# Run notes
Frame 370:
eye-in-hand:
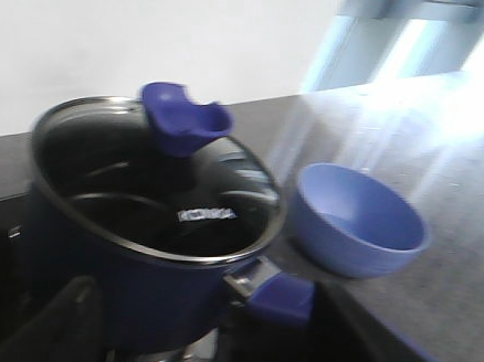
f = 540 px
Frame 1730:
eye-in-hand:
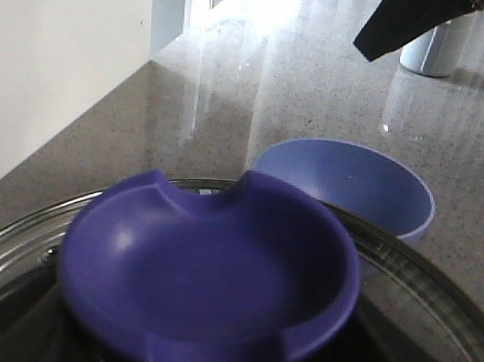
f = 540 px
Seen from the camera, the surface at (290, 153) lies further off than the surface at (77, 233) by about 41.6 centimeters.
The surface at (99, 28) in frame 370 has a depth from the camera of 57.5 centimeters.
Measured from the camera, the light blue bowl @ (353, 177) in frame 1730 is 52.1 centimeters away.
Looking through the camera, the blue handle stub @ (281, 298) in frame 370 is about 31.4 centimeters away.
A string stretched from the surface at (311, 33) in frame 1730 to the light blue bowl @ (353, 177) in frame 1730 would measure 54.1 centimeters.
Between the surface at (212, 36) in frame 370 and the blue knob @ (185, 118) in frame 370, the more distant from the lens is the surface at (212, 36) in frame 370.
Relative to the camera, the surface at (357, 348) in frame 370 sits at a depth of 8.9 centimeters.
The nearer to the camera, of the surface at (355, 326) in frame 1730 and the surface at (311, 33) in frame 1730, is the surface at (355, 326) in frame 1730.
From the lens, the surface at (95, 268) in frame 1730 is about 9.8 centimeters away.
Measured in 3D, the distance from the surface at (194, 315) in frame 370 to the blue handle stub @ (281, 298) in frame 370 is 5.3 centimeters.
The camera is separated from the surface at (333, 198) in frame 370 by 66.2 centimeters.
